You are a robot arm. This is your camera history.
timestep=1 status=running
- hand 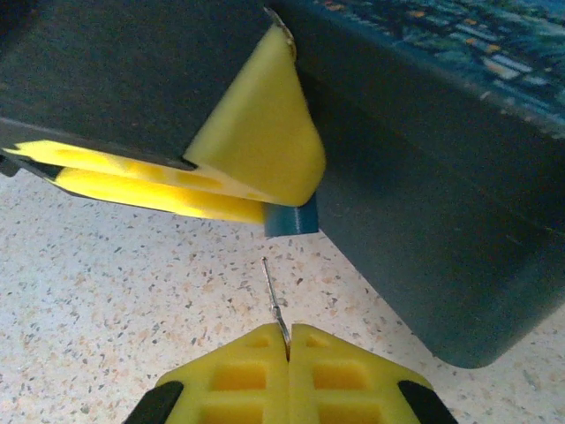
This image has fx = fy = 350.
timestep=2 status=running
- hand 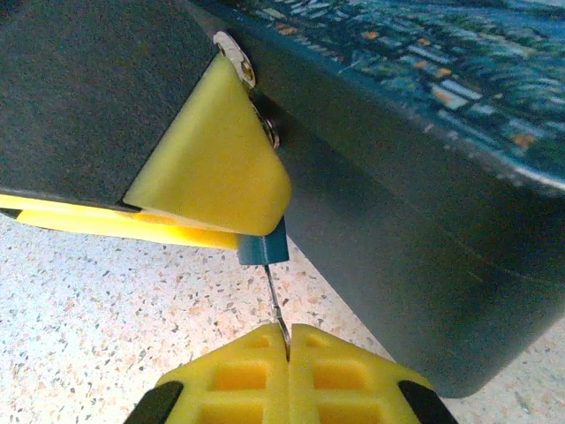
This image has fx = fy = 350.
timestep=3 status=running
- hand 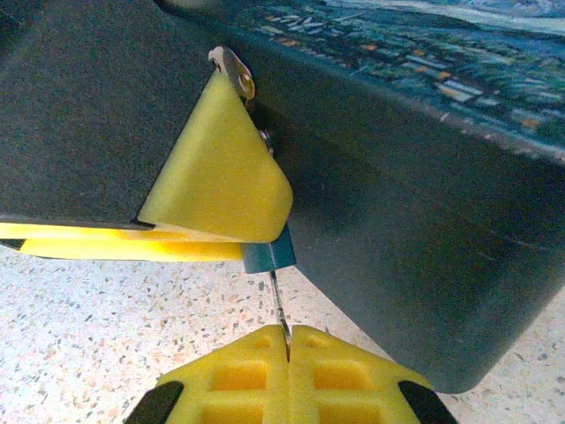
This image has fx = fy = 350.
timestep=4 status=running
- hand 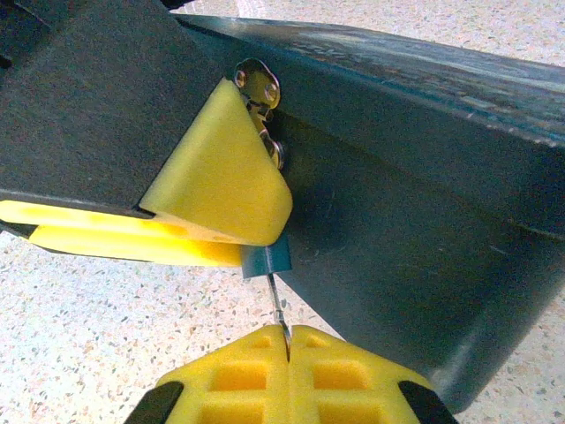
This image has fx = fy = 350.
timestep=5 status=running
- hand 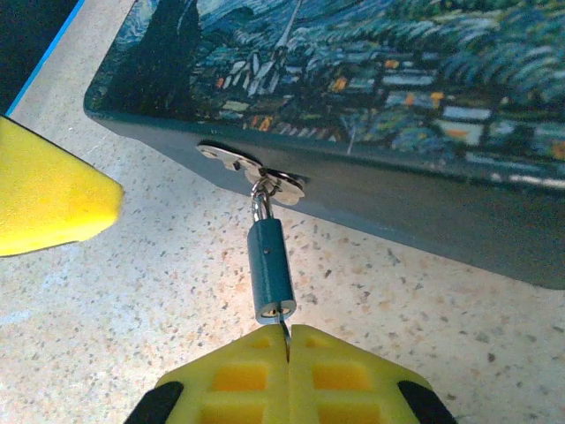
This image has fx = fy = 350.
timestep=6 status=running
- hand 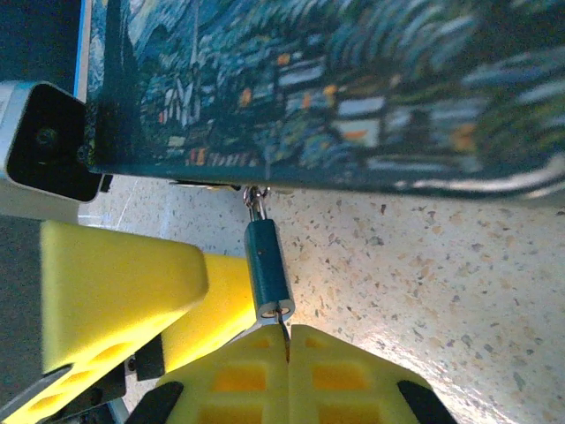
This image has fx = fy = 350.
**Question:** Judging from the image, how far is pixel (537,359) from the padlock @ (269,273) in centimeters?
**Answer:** approx. 7 cm

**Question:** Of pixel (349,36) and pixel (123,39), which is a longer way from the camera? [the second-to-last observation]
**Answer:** pixel (123,39)

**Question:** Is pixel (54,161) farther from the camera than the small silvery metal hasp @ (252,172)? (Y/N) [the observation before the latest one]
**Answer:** Y

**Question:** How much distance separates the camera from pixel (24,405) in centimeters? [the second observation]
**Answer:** approx. 16 cm

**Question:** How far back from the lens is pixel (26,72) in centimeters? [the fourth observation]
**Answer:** approx. 6 cm

